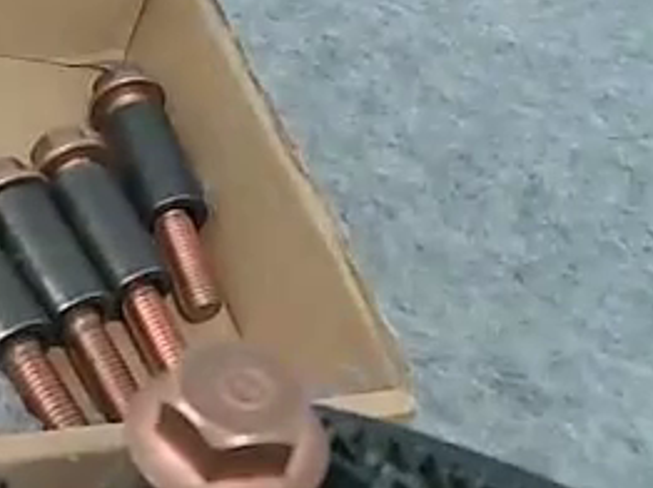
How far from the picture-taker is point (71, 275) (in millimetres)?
264

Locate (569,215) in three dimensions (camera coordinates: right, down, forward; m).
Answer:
(0.078, -0.008, 0.394)

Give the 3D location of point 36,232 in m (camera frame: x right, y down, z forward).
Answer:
(-0.070, -0.003, 0.268)

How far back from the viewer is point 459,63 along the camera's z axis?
1.413 ft

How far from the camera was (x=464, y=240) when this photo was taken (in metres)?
0.363

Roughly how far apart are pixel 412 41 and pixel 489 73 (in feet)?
0.100

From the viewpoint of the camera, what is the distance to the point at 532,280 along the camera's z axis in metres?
0.362

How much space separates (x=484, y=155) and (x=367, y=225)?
0.066 metres

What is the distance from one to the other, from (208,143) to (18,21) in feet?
0.223

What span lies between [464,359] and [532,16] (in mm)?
195

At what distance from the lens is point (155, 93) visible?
31.6cm

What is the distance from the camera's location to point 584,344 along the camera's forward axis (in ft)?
1.153

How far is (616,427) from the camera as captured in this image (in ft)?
1.092

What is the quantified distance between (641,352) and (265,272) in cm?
13.5

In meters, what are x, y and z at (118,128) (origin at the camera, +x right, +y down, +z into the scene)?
(-0.056, -0.032, 0.305)

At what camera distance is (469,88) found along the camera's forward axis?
42.1 centimetres

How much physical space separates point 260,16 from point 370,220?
9.4cm

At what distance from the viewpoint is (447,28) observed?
443 mm
